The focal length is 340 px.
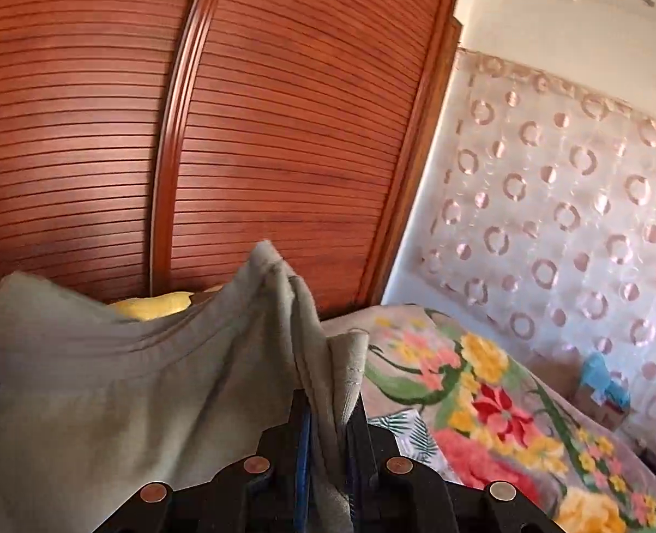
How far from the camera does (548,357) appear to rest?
1.47 meters

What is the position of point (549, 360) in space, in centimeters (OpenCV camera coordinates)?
(116.8, 44.8, 145.9)

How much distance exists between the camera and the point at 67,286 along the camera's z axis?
1.750 ft

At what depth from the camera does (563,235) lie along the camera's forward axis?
1405mm

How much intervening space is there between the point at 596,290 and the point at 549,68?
1.22 meters

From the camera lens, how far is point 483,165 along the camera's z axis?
5.614 ft

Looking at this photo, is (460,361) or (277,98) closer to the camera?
(277,98)

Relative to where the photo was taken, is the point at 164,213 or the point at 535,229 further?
the point at 535,229

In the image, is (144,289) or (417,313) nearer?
(144,289)

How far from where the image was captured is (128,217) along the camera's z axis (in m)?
0.59

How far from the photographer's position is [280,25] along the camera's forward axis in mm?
585

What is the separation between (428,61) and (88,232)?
1.01 m

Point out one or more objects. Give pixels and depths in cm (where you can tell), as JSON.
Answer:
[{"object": "pants", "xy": [111, 407]}, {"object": "slatted wooden wardrobe", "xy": [111, 134], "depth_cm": 50.0}]

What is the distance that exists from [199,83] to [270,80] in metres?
0.15

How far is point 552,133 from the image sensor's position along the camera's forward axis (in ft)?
4.57

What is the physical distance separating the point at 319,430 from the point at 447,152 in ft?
6.75

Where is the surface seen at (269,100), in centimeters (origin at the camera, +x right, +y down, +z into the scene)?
(-12.2, -35.8, 65.6)

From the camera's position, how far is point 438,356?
886 mm
